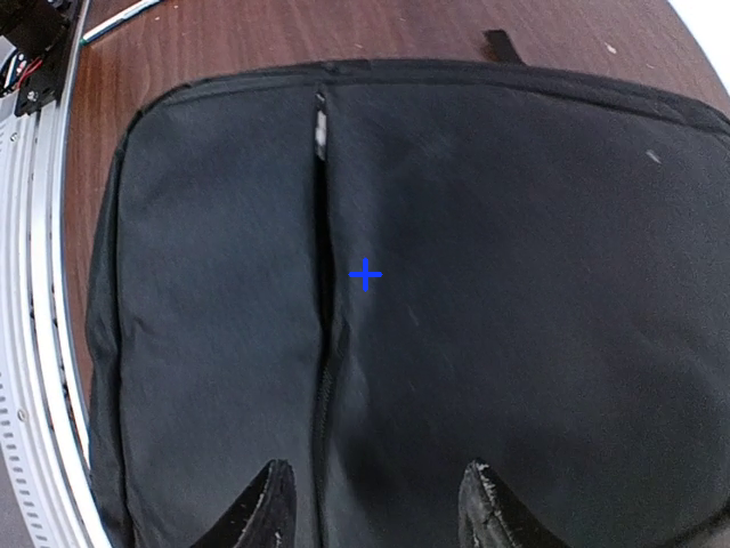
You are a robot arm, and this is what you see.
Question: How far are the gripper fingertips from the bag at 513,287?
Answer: 87 millimeters

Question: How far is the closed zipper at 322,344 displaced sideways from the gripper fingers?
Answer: 20 millimeters left

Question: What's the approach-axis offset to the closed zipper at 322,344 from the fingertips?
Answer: 55 millimeters

